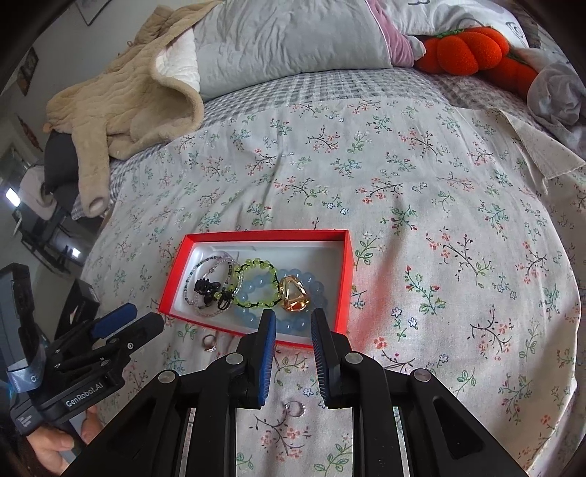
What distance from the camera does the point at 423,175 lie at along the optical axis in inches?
10.16

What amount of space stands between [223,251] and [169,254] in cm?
14.1

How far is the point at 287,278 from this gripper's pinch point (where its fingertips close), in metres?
0.055

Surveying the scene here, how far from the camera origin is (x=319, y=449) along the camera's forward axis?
0.143m

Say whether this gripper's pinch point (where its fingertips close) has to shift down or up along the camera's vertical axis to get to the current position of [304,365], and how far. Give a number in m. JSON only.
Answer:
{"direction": "down", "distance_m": 0.058}

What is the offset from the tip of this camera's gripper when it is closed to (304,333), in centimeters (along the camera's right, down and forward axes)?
(0.6, 1.9, 3.1)

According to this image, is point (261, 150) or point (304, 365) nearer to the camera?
point (304, 365)

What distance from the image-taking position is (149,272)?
1.014 feet

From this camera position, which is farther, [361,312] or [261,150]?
[261,150]

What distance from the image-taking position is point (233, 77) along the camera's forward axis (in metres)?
0.497

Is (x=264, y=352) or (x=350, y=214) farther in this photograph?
(x=350, y=214)

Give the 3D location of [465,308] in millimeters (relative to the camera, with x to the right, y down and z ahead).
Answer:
(161, 47, 164)

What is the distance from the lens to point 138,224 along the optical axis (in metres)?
0.378

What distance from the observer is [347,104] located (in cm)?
32.1

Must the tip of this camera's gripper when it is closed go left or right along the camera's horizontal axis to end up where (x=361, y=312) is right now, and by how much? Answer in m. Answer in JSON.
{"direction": "right", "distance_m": 0.061}

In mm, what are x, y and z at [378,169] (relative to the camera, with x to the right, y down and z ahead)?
(119, -125, 285)

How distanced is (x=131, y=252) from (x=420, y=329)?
0.458 m

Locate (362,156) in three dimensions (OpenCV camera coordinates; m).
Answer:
(0.104, -0.153, 0.307)

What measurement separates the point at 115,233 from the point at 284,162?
429 mm

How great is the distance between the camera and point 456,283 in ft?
0.582

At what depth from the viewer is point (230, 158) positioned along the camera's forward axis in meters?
0.390

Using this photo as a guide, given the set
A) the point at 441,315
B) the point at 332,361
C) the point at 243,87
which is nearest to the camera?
the point at 332,361

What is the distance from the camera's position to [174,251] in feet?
1.026

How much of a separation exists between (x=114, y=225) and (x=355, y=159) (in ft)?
1.917

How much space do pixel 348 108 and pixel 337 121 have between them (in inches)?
1.38

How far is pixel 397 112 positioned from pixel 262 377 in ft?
1.328

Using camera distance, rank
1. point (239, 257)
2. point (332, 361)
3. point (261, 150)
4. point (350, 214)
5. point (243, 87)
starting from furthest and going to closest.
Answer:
point (243, 87), point (261, 150), point (350, 214), point (239, 257), point (332, 361)
